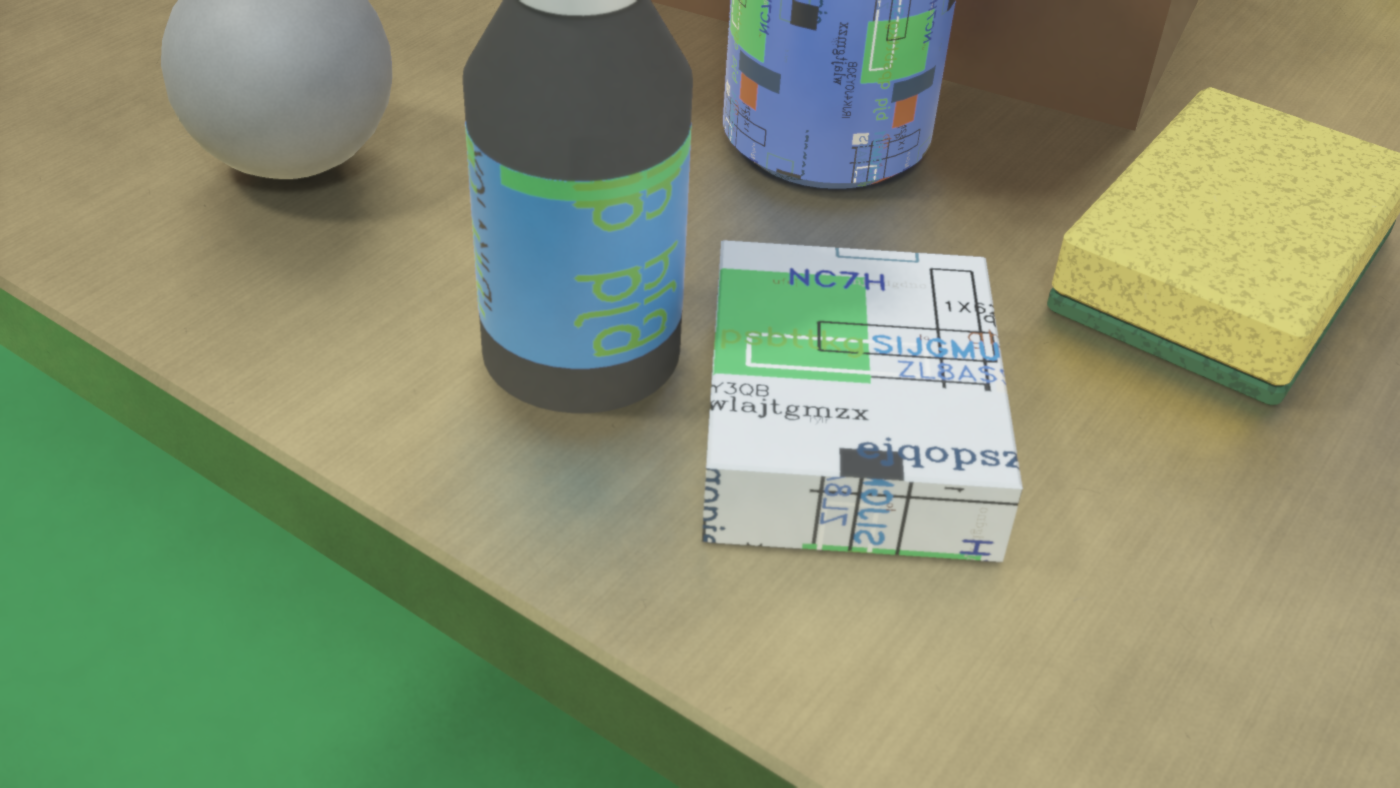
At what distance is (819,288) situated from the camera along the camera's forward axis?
0.370 metres

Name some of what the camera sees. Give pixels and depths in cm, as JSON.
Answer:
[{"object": "sponge", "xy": [1231, 242], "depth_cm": 39.2}]

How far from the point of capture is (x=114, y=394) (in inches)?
15.43

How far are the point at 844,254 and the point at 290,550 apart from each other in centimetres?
92.7

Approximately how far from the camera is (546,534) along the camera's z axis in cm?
33.8

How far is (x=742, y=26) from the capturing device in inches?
16.81

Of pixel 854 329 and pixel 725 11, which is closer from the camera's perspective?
pixel 854 329

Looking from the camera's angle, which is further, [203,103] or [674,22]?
[674,22]

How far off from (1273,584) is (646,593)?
0.143 metres

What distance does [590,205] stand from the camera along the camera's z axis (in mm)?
328

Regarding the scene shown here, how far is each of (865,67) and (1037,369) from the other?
0.324 feet

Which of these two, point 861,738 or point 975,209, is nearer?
point 861,738

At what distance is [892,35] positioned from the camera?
0.410 metres

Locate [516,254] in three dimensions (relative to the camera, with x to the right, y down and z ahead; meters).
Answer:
(-0.042, -0.032, 0.341)

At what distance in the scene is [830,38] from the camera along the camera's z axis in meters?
0.409

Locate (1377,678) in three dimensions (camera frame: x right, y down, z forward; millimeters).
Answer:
(146, 61, 318)

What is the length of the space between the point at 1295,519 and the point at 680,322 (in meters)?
0.157

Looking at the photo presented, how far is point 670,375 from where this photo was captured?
0.381 metres
